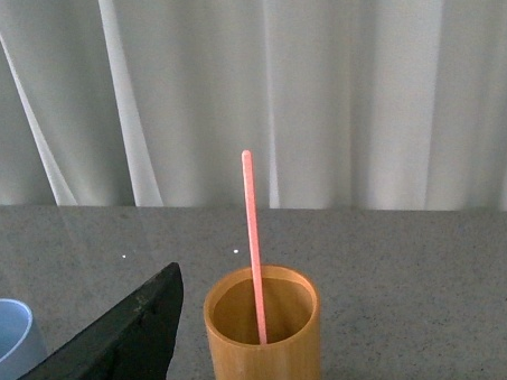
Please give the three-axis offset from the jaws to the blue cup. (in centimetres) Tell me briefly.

Should be 22.5 cm left, 19.0 cm down and 11.9 cm forward.

